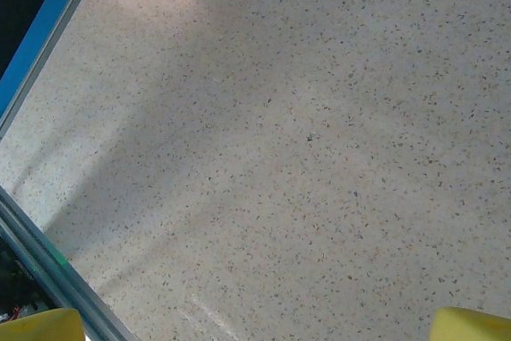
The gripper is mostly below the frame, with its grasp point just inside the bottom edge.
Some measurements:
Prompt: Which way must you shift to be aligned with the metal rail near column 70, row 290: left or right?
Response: Left.

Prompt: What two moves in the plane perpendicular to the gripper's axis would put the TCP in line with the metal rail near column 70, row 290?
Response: 0.229 m to the left, 0.229 m down.

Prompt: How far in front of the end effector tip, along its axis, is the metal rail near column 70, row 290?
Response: 0.270 m.

